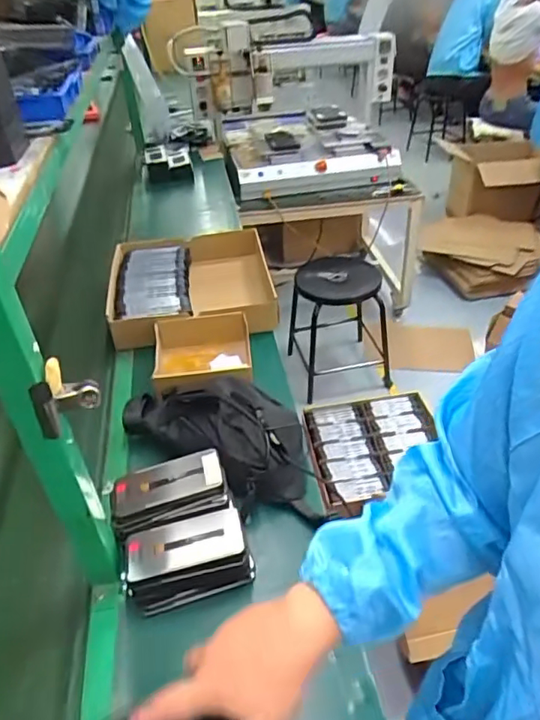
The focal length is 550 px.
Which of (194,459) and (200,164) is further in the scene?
(200,164)

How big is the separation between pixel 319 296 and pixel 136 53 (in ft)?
3.666

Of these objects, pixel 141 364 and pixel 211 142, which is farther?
pixel 211 142

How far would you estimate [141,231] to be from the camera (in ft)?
6.213

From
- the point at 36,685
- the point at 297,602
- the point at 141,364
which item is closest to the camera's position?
the point at 297,602

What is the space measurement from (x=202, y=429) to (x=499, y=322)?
67.59 inches

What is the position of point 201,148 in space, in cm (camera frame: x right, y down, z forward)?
(-30.1, -92.9, 239.4)

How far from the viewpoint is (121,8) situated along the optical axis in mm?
1612

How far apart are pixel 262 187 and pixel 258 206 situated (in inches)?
3.41

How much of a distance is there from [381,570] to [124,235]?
1.647 m

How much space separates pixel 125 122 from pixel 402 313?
61.16 inches

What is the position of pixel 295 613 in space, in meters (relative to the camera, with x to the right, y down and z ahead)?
(0.019, 0.192, 0.415)

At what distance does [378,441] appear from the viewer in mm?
1557

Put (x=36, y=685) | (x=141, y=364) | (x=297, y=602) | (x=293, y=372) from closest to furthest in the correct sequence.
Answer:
(x=297, y=602), (x=36, y=685), (x=141, y=364), (x=293, y=372)

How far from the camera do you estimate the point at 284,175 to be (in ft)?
7.388

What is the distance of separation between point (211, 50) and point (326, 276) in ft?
4.001

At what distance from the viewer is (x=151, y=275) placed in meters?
1.318

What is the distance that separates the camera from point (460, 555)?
1.411ft

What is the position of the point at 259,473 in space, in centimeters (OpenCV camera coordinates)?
(-1.5, 17.3, 83.2)

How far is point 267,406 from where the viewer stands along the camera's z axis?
0.880m

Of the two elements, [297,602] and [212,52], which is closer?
[297,602]

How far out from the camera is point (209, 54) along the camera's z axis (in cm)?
238.8

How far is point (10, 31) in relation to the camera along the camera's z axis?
116.7cm
